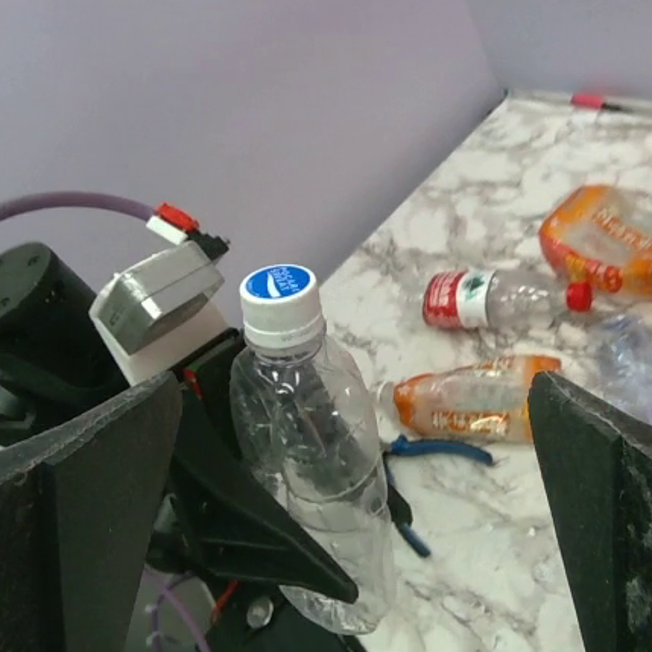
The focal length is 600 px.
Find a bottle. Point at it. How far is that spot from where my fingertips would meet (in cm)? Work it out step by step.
Where the fingertips would meet: pixel (352, 385), depth: about 14.9 cm
Bottle: pixel (304, 423), depth: about 24.0 cm
Ahead = object depth - fingertip depth = 24.0 - 14.9 = 9.1 cm
Right of the fingertips: about -2.3 cm
Down from the fingertips: about 2.7 cm
Straight-line distance = sqrt(ahead^2 + right^2 + down^2) = sqrt(9.1^2 + (-2.3)^2 + 2.7^2) = 9.8 cm
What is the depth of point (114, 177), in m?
0.72
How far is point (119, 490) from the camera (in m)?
0.12
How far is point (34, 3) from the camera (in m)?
0.61
